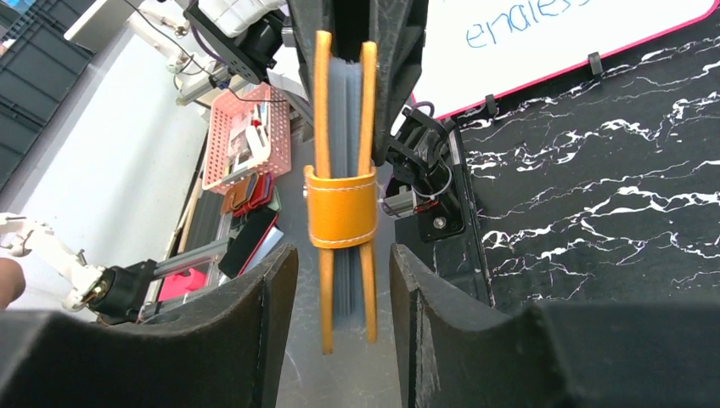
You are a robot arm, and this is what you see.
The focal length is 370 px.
Question: farther from camera: the holder at (342, 208) or pixel (405, 44)?
1. pixel (405, 44) 2. the holder at (342, 208)
Answer: 1

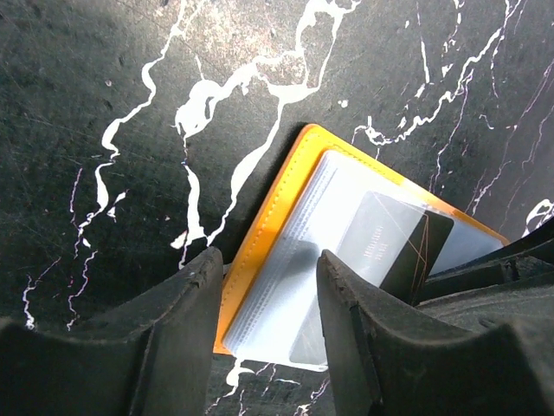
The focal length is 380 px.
Question: farther from camera: pixel (531, 195) or the grey credit card at (384, 247)?
1. the grey credit card at (384, 247) 2. pixel (531, 195)
Answer: 2

